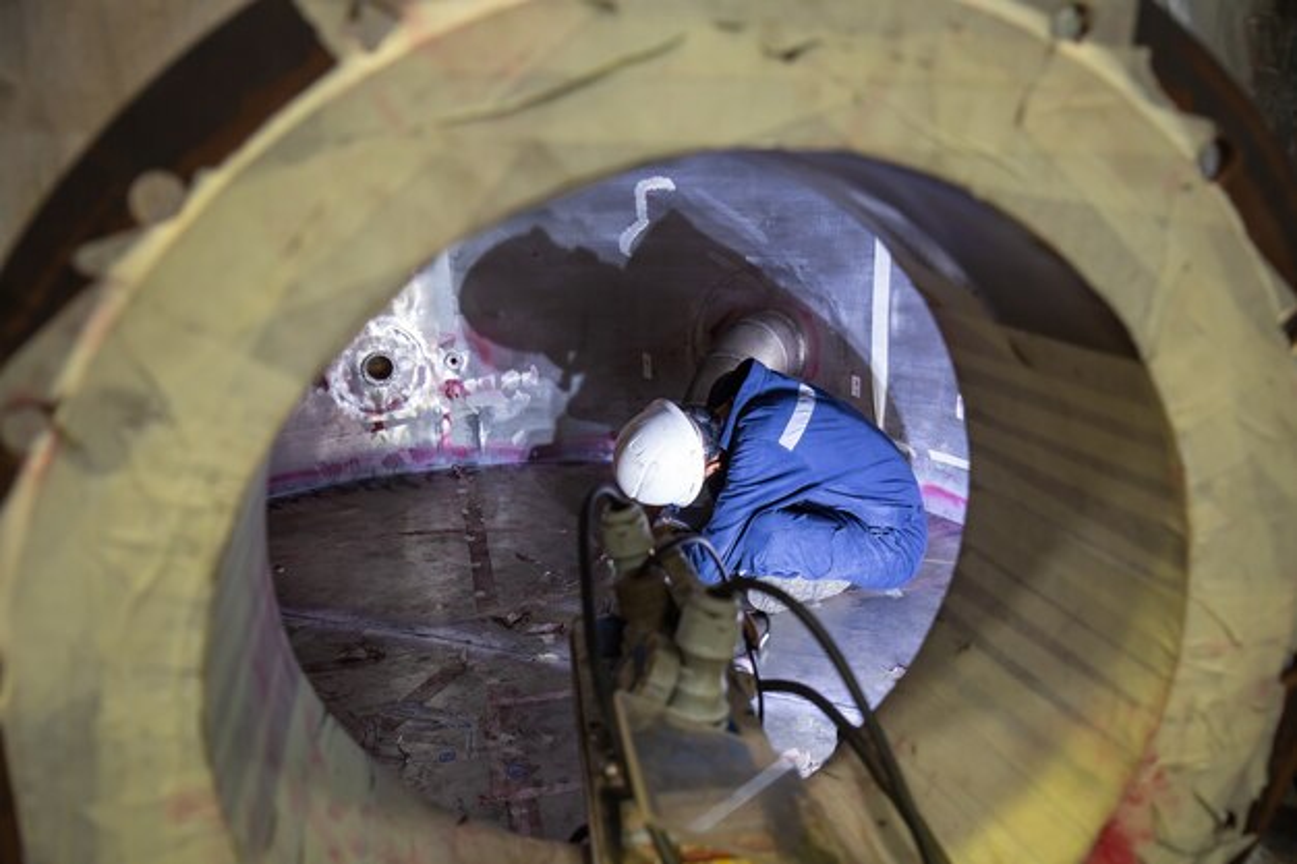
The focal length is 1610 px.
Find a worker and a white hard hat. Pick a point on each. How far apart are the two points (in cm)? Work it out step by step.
Worker: at (780, 483), depth ≈ 382.7 cm
White hard hat: at (661, 456), depth ≈ 365.6 cm
Offset across the image ≈ 29.1 cm
Depth offset = 382.7 - 365.6 = 17.1 cm
Straight-line distance = √(offset across the image² + depth offset²) = √(29.1² + 17.1²) = 33.8 cm
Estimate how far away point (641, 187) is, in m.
4.802
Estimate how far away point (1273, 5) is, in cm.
253.0
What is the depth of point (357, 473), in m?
5.215
